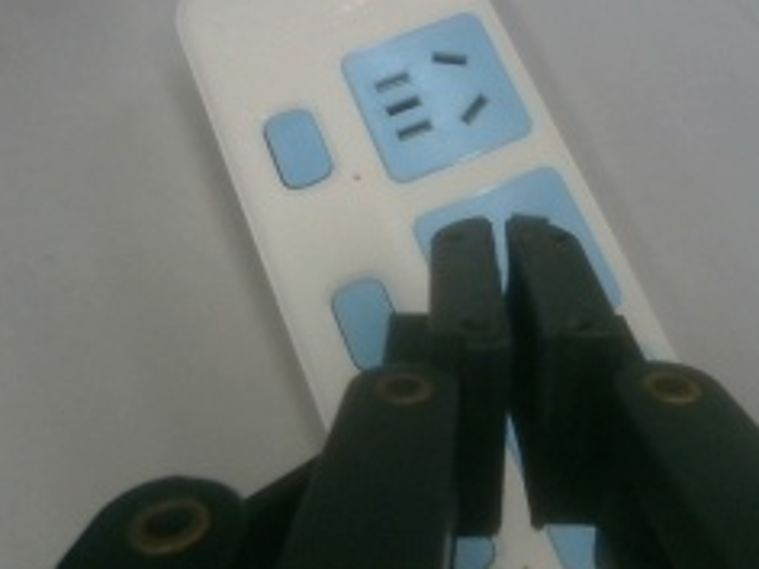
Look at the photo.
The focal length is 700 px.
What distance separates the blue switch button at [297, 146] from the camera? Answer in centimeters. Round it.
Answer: around 15 cm
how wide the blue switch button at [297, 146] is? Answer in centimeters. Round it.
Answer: around 1 cm
